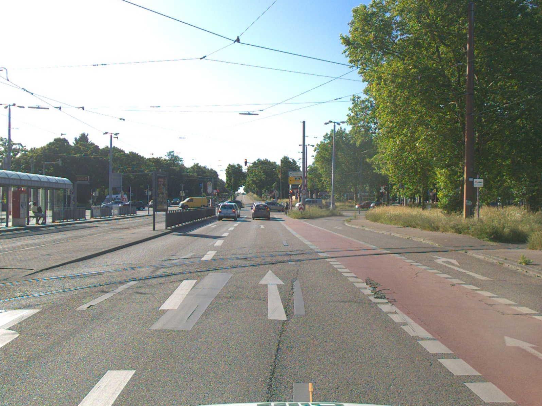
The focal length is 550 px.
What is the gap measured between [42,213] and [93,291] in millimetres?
28275

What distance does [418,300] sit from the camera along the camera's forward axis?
28.4ft

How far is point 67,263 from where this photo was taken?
12.9m

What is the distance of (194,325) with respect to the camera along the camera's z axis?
6.92 metres

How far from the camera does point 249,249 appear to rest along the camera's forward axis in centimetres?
1717

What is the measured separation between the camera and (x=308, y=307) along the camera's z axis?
26.0ft

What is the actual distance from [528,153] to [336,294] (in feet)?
81.3

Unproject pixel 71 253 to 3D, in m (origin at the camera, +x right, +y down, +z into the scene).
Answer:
(-5.56, 1.33, 15.24)

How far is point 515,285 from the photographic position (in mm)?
10466

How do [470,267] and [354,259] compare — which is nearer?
[470,267]

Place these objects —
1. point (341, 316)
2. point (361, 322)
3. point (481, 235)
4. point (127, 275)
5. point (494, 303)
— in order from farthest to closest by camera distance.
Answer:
point (481, 235), point (127, 275), point (494, 303), point (341, 316), point (361, 322)

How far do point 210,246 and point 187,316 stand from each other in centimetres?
1148

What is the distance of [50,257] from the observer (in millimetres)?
13688

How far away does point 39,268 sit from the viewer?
468 inches

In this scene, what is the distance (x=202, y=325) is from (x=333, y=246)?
40.3 ft

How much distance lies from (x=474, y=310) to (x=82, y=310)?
5554 mm

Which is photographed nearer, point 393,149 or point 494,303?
point 494,303

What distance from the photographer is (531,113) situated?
30.8 metres

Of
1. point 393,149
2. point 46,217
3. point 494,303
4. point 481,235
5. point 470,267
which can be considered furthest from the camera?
point 393,149

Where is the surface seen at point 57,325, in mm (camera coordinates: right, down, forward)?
(-2629, 1441, 6752)

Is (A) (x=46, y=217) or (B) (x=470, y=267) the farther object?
(A) (x=46, y=217)

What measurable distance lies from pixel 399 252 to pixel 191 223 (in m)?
21.5

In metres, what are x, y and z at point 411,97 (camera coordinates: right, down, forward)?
(7.73, -5.56, 30.13)
